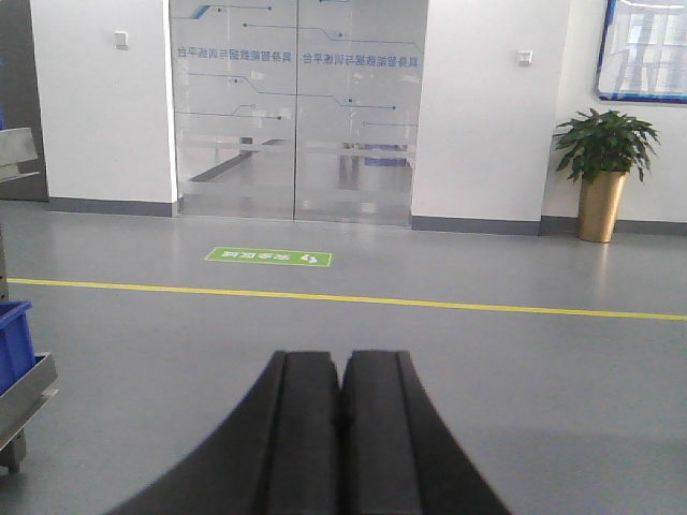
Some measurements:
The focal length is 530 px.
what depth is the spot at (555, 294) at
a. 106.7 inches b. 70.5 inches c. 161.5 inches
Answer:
a
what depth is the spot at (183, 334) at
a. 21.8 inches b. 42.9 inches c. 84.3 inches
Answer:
c
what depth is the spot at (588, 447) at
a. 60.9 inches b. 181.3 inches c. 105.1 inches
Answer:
a
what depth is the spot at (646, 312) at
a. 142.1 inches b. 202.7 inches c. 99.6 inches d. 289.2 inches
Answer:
c
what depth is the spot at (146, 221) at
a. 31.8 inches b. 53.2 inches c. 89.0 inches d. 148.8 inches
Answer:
d
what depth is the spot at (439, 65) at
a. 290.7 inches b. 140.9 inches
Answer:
b
